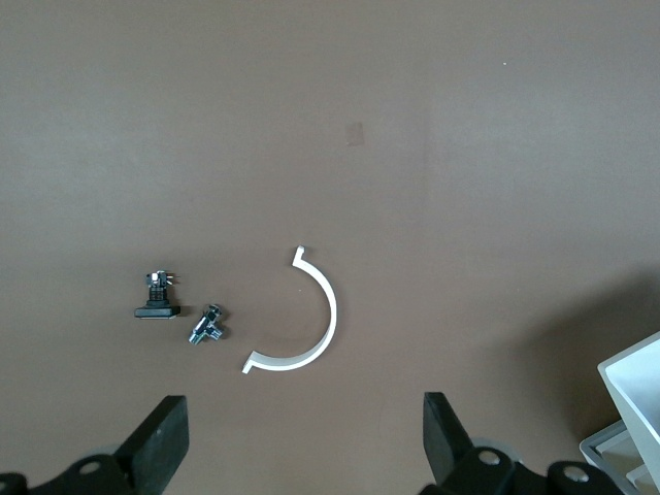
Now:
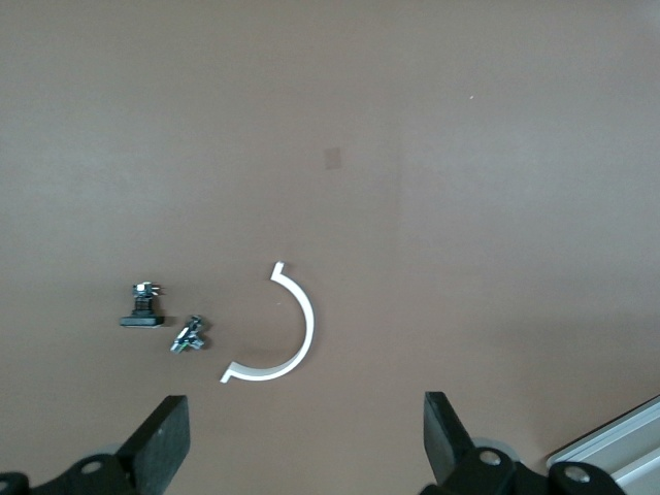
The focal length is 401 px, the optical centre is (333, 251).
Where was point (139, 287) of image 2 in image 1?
[153, 276]
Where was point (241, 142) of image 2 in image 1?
[256, 119]
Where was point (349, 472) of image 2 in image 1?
[375, 461]
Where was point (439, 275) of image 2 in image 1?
[469, 257]
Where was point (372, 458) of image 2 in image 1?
[399, 446]
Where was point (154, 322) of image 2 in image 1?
[170, 312]
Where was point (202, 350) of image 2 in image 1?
[221, 340]
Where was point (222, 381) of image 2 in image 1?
[243, 371]
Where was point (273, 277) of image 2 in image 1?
[295, 263]
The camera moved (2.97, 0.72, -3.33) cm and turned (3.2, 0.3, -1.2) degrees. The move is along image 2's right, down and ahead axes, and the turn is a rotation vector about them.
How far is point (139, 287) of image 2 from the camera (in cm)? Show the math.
Same point in image 1: (153, 276)
Lens distortion: small
With the camera's turn undone = (153, 276) rotated by (-3.2, -0.3, 1.2) degrees = (149, 295)
Shift in x = 149 - 139 = 10 px
Pixels from centre = 149 - 333 = -184 px
Depth = (focal length · move right - pixels from centre · move ahead) / shift = (401 · 2.97 - (-184) · (-3.33)) / 10 = (1190.97 - 612.72) / 10 = 578.25 / 10 = 57.8 cm
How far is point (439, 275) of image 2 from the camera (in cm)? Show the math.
Same point in image 1: (469, 257)
Lens distortion: small
With the camera's turn undone = (469, 257) rotated by (-3.2, -0.3, 1.2) degrees = (467, 282)
Shift in x = 467 - 439 = 28 px
Pixels from centre = 467 - 333 = 134 px
Depth = (focal length · move right - pixels from centre · move ahead) / shift = (401 · 2.97 - 134 · (-3.33)) / 28 = (1190.97 - (-446.22)) / 28 = 1637.19 / 28 = 58.5 cm
